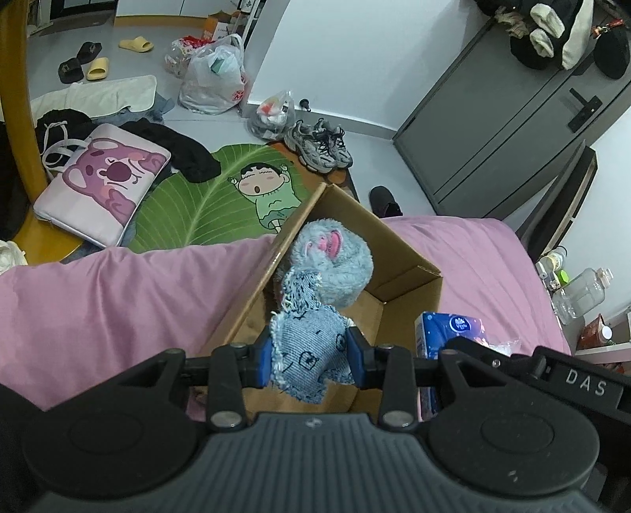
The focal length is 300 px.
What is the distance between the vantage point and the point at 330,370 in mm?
138

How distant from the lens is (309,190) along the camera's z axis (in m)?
1.032

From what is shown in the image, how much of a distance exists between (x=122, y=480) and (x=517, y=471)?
0.247 feet

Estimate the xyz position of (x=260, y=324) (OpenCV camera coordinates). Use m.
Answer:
(-0.047, 0.056, 0.263)

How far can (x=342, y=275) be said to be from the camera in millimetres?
244

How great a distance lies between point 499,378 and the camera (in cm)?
7.2

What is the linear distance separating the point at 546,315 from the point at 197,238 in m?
0.906

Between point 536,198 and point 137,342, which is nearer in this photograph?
point 137,342

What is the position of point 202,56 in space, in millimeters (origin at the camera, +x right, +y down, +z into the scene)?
(-411, -775, 840)

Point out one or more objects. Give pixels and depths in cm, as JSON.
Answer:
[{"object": "frayed blue denim toy", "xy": [311, 351], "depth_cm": 13.8}, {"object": "leaf mat", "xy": [204, 197], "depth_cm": 83.1}, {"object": "pink cushion", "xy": [102, 182], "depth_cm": 59.6}, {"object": "open cardboard box", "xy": [410, 276], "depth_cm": 28.9}, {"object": "fluffy blue plush", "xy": [335, 257], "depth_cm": 25.1}, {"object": "grey cabinet", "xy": [512, 130], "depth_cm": 94.8}]

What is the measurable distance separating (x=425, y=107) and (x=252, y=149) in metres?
0.965

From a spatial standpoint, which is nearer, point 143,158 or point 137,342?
point 137,342

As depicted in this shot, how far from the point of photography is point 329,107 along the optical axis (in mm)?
1225

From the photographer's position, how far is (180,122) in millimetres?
942

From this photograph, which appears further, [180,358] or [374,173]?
[374,173]

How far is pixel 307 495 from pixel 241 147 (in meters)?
1.099

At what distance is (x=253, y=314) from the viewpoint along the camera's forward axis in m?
0.264

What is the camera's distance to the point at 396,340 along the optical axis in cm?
27.5
